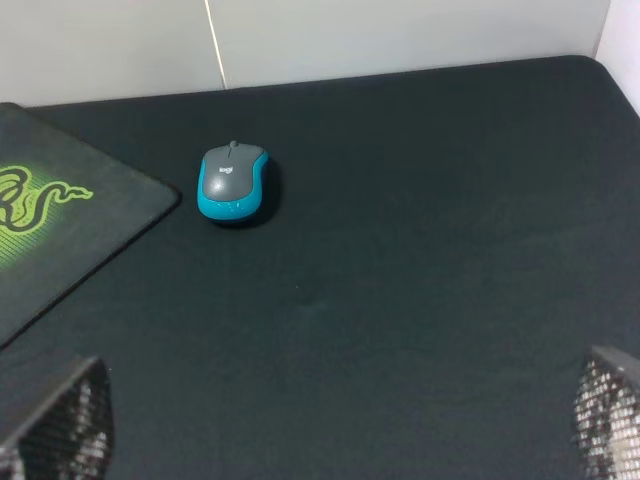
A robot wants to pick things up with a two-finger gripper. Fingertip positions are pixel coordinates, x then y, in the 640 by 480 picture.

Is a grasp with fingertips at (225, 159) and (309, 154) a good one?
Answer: No

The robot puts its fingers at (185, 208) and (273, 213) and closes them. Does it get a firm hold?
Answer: Yes

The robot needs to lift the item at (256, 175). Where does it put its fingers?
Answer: [[191, 190], [279, 187]]

